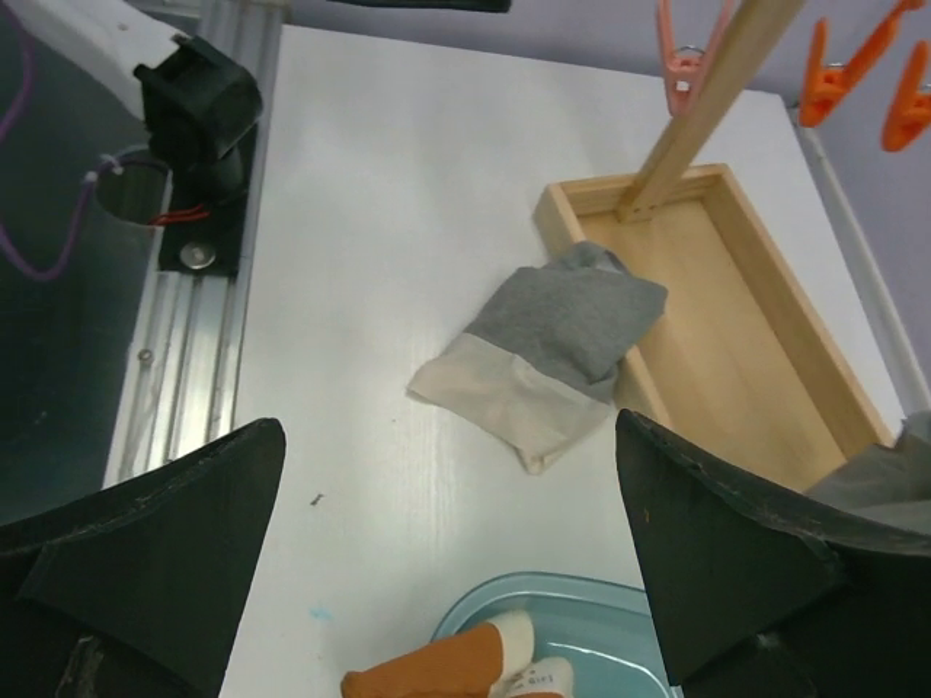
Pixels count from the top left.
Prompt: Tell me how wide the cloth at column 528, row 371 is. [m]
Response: 0.140

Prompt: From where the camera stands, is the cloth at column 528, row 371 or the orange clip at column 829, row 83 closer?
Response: orange clip

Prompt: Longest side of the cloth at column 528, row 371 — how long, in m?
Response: 0.208

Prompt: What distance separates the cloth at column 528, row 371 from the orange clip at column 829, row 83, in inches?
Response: 12.0

